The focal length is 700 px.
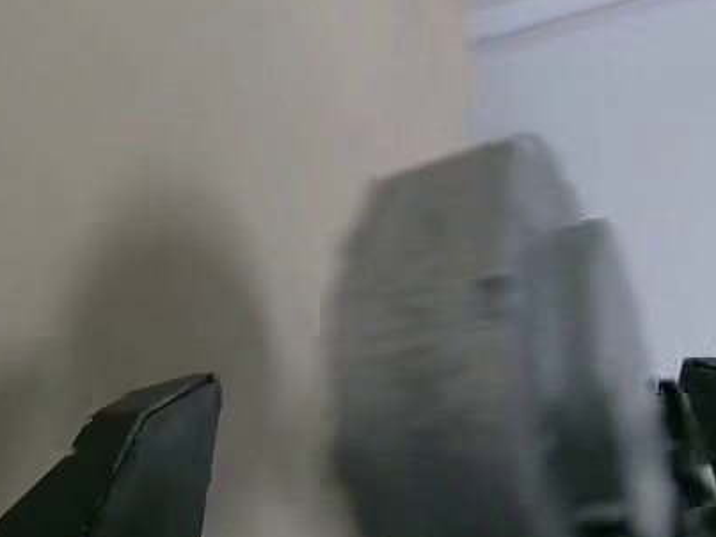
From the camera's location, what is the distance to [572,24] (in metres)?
1.013

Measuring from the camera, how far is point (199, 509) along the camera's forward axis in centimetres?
9.8

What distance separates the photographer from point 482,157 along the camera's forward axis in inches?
4.68

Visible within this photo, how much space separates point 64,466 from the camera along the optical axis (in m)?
0.073

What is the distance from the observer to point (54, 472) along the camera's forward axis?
0.073 m

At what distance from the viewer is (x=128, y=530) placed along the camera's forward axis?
2.77 inches

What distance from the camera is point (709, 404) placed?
0.097m
